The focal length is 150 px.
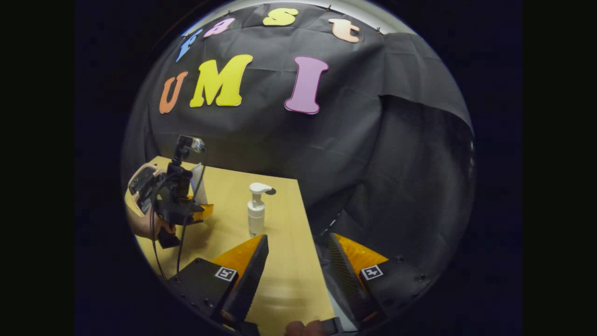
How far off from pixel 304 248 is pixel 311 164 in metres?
0.512

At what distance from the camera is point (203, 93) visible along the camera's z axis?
0.553 meters

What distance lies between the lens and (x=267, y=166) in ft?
2.607

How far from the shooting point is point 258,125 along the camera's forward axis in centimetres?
66.5

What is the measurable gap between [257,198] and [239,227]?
0.198 meters

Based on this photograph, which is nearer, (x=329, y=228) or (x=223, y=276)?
(x=223, y=276)

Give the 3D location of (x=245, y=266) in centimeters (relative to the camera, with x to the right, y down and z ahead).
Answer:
(-3.5, 6.8, 8.9)

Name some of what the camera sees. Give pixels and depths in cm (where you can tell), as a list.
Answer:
- pump bottle (256, 210): 36.0 cm
- suitcase (142, 179)
- tube (198, 182)

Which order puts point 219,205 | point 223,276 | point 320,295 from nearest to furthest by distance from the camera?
1. point 223,276
2. point 320,295
3. point 219,205

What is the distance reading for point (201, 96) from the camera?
56.0 centimetres

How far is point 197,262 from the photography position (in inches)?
2.94

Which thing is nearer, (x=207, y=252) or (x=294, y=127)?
(x=207, y=252)

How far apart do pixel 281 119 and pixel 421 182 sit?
0.718 meters

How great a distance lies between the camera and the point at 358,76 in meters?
0.568

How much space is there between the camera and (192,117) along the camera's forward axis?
0.614 metres

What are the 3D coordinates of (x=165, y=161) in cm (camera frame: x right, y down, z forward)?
(-81.3, -15.0, 69.5)

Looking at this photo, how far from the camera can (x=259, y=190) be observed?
0.333 meters

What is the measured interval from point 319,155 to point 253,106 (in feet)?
1.421
